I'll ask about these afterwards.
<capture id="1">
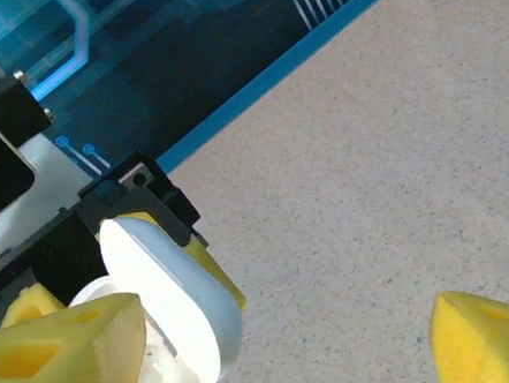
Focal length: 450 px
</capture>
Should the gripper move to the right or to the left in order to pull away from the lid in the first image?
Right.
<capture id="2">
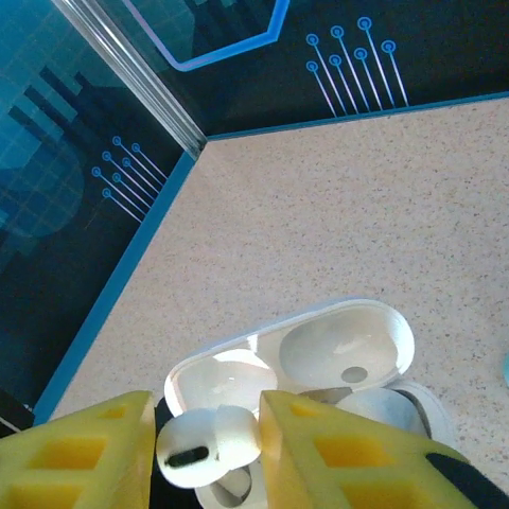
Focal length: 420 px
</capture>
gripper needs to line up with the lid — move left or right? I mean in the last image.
Right.
